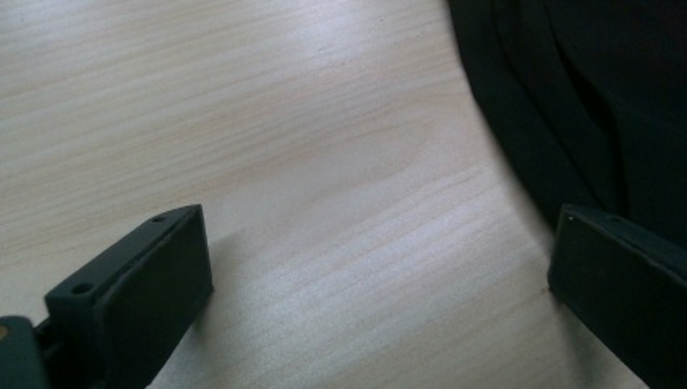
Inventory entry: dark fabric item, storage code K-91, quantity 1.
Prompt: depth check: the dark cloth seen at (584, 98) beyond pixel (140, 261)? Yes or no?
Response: Yes

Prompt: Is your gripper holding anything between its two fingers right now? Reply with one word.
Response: No

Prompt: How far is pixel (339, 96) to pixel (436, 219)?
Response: 69 millimetres

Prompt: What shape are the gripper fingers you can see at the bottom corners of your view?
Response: They are blocky and roughly rectangular, with flat faces.

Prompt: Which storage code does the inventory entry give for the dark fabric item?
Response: The storage code given is K-91.

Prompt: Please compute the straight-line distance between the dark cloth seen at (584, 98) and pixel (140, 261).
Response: 175 millimetres

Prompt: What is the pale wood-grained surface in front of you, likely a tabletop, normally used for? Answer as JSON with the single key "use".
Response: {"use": "placing and working on things"}

